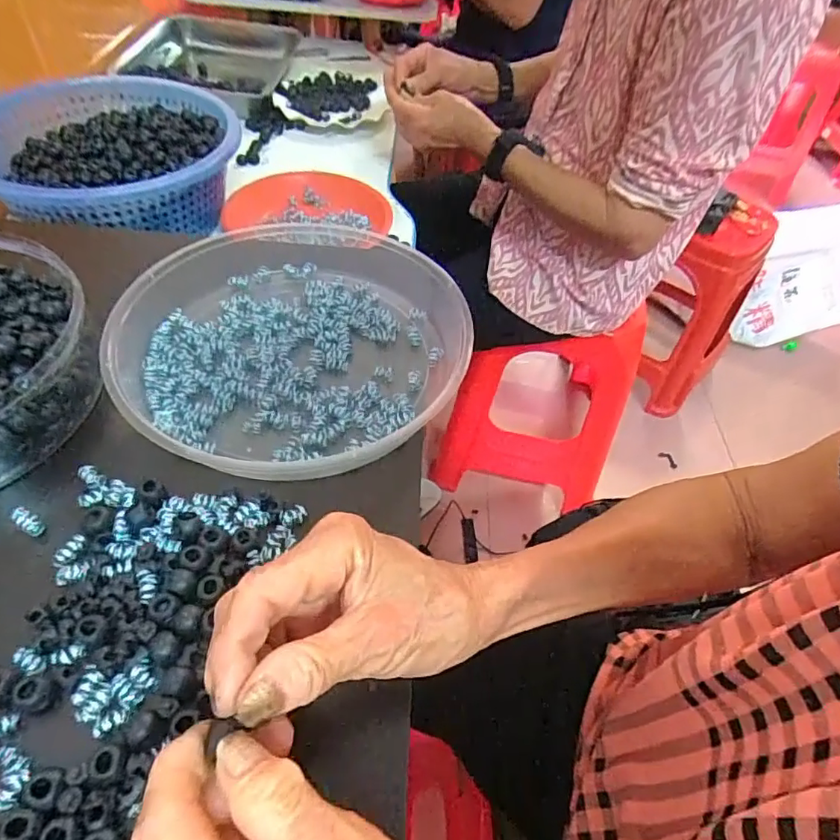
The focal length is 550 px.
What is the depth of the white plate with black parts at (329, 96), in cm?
88.9
